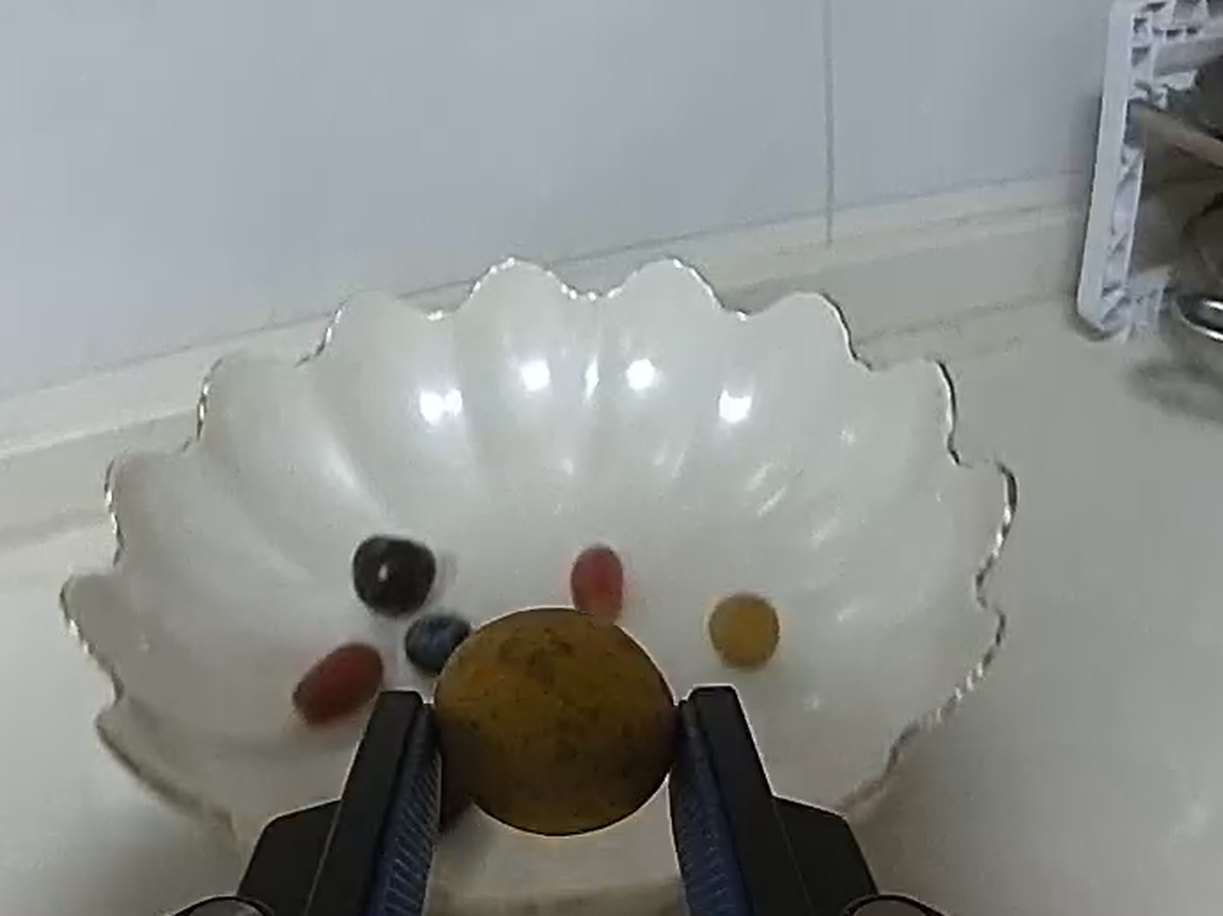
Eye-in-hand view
[INFO] the brownish-yellow round fruit vs the dark grape closest: the brownish-yellow round fruit
[INFO] the brownish-yellow round fruit seen at (557, 716)–the dark grape seen at (392, 569) distance: 0.26 m
